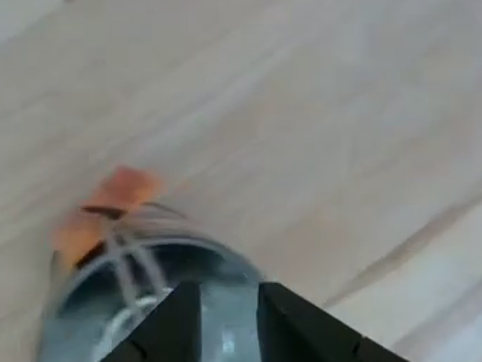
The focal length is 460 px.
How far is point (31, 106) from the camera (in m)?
0.20
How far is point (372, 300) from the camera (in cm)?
24.8
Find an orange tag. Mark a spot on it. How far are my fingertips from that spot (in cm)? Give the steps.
Where the fingertips would meet: at (225, 295), depth: about 11.0 cm
Orange tag: at (130, 188), depth: about 21.0 cm
Ahead = object depth - fingertip depth = 21.0 - 11.0 = 10.0 cm
Right of the fingertips: about -3.4 cm
Down from the fingertips: about -3.1 cm
Straight-line distance = sqrt(ahead^2 + right^2 + down^2) = sqrt(10.0^2 + (-3.4)^2 + (-3.1)^2) = 11.0 cm
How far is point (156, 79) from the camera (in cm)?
20.6
